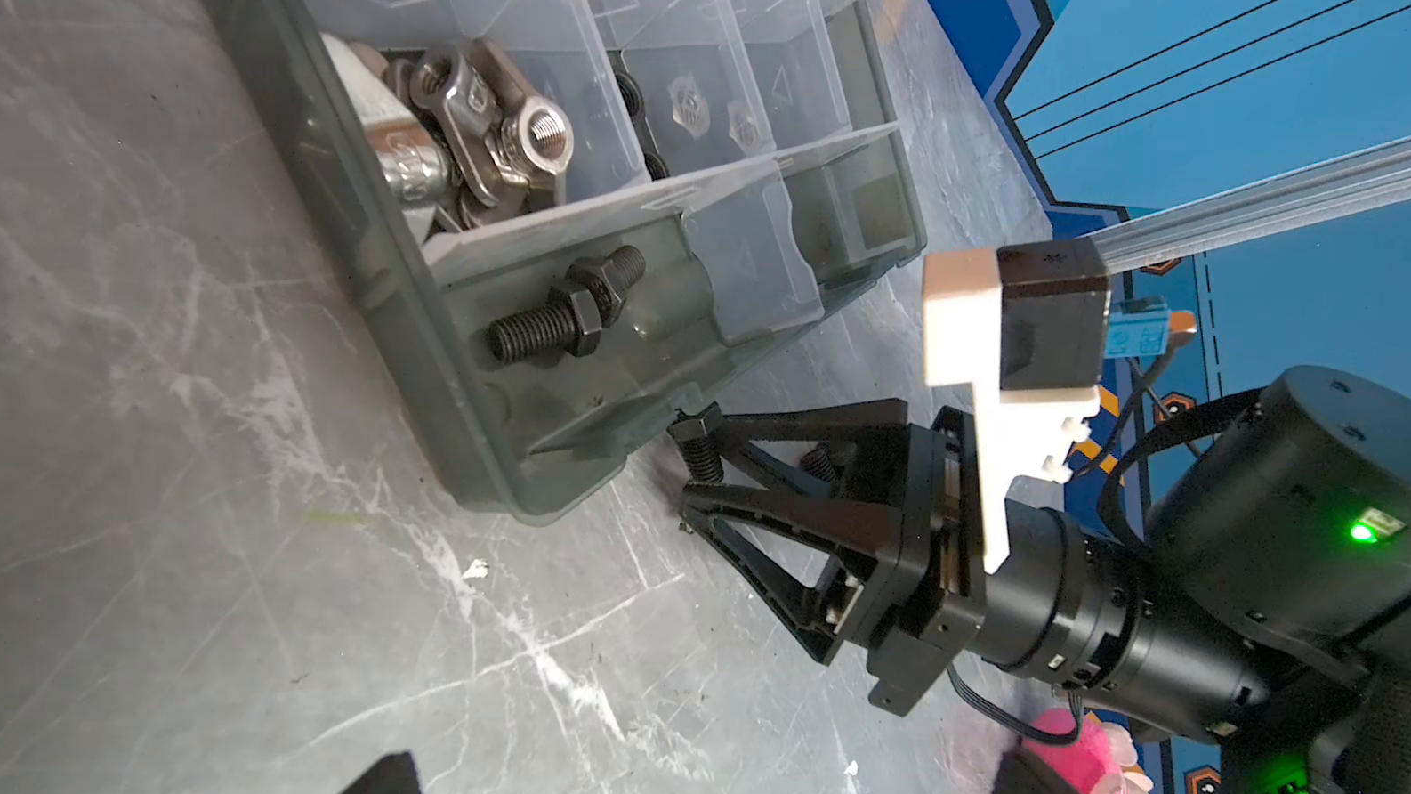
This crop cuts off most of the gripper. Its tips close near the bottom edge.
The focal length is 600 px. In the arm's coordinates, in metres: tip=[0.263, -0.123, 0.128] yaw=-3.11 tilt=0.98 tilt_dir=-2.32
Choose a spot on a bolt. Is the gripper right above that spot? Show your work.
Bolt: at (704, 461)
Where the gripper would land: (406, 684)
Error right in the image ~ 0.109 m
Error up in the image ~ 0.071 m
Image right, in the arm's axes = (cos(yaw), sin(yaw)) = (cos(-3.11), sin(-3.11)) = (-1.000, -0.032)
Image up, in the arm's axes = (-sin(yaw), cos(yaw)) = (0.032, -1.000)
Move = error right * image right + error up * image up = 0.109 * (-1.000, -0.032) + 0.071 * (0.032, -1.000) = (-0.107, -0.074) m
Target = tip + move = (0.263, -0.123) + (-0.107, -0.074) = (0.156, -0.197) m
Length of the move = sqrt((-0.107)**2 + (-0.074)**2) = 0.130 m
Lined up (within 0.02 m)? 0.130 >= 0.02, so no
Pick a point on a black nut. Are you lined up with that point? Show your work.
Black nut: at (567, 294)
Where the gripper would land: (406, 684)
Error right in the image ~ 0.033 m
Error up in the image ~ 0.114 m
Image right, in the arm's axes = (cos(yaw), sin(yaw)) = (cos(-3.11), sin(-3.11)) = (-1.000, -0.032)
Image up, in the arm's axes = (-sin(yaw), cos(yaw)) = (0.032, -1.000)
Move = error right * image right + error up * image up = 0.033 * (-1.000, -0.032) + 0.114 * (0.032, -1.000) = (-0.029, -0.115) m
Target = tip + move = (0.263, -0.123) + (-0.029, -0.115) = (0.234, -0.238) m
Length of the move = sqrt((-0.029)**2 + (-0.115)**2) = 0.119 m
Lined up (within 0.02 m)? 0.119 >= 0.02, so no
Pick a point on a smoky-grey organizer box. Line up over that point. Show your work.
Smoky-grey organizer box: at (780, 216)
Where the gripper would land: (406, 684)
Error right in the image ~ 0.107 m
Error up in the image ~ 0.158 m
Image right, in the arm's axes = (cos(yaw), sin(yaw)) = (cos(-3.11), sin(-3.11)) = (-1.000, -0.032)
Image up, in the arm's axes = (-sin(yaw), cos(yaw)) = (0.032, -1.000)
Move = error right * image right + error up * image up = 0.107 * (-1.000, -0.032) + 0.158 * (0.032, -1.000) = (-0.102, -0.161) m
Target = tip + move = (0.263, -0.123) + (-0.102, -0.161) = (0.161, -0.284) m
Length of the move = sqrt((-0.102)**2 + (-0.161)**2) = 0.191 m
Lined up before moving (within 0.02 m)? 0.191 >= 0.02, so no
